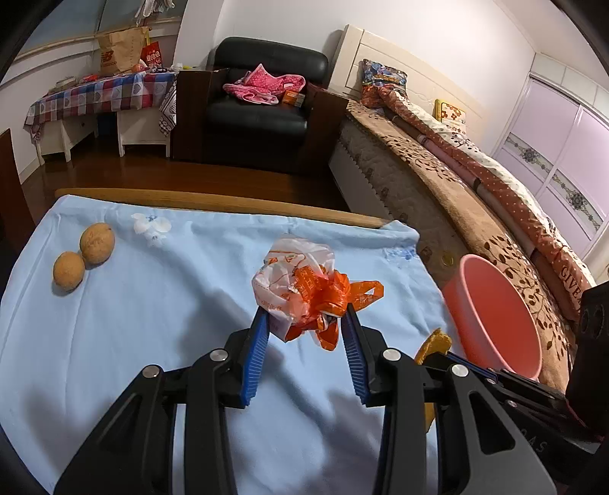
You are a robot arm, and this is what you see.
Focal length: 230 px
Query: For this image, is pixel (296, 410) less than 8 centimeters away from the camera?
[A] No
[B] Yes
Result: A
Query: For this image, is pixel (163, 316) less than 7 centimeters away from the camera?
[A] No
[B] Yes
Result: A
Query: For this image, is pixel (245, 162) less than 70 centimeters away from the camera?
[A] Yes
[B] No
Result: B
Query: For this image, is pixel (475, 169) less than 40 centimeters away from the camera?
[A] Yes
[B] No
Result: B
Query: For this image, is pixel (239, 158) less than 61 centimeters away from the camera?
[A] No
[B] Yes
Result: A
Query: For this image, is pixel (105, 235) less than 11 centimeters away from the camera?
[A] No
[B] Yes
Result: A
